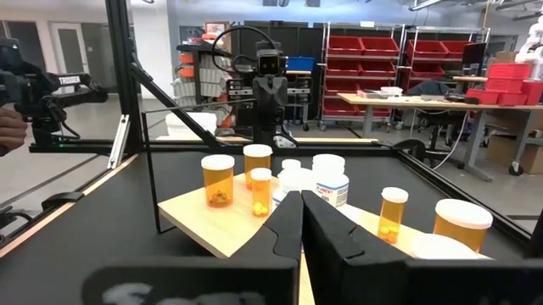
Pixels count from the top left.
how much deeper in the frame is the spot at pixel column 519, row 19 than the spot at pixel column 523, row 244 about 402 cm
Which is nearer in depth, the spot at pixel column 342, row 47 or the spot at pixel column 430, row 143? the spot at pixel column 430, row 143
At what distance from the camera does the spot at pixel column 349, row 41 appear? about 441 cm
